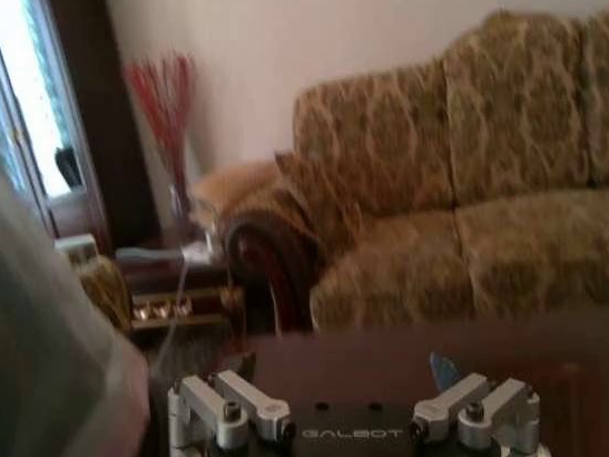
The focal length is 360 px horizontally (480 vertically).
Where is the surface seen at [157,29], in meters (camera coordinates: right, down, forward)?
(-0.884, -0.898, 2.245)

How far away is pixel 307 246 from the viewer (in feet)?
4.302

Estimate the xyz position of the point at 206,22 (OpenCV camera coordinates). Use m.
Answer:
(-0.564, -0.891, 2.143)

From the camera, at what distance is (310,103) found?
176.3 cm

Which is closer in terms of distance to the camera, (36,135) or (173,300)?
(173,300)

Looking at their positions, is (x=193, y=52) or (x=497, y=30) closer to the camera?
(x=497, y=30)

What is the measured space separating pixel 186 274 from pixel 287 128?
3.013 ft

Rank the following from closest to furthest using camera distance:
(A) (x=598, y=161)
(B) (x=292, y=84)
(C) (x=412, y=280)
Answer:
1. (C) (x=412, y=280)
2. (A) (x=598, y=161)
3. (B) (x=292, y=84)

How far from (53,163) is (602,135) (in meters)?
2.782

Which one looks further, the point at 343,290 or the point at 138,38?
the point at 138,38

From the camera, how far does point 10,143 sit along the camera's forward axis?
7.347ft

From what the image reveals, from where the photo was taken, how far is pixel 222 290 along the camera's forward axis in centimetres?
147.8

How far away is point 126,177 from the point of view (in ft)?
7.625

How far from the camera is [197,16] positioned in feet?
7.059

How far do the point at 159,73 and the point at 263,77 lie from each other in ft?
2.182

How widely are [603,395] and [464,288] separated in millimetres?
589

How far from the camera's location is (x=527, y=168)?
4.783ft

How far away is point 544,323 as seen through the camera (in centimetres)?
65.4

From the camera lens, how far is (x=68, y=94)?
198.3 cm

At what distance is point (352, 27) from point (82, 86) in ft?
4.915

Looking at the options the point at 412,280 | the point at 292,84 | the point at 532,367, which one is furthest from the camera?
the point at 292,84

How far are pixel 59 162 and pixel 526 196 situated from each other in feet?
8.077

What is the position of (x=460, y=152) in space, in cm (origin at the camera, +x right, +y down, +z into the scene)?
(68.7, -25.0, 155.8)
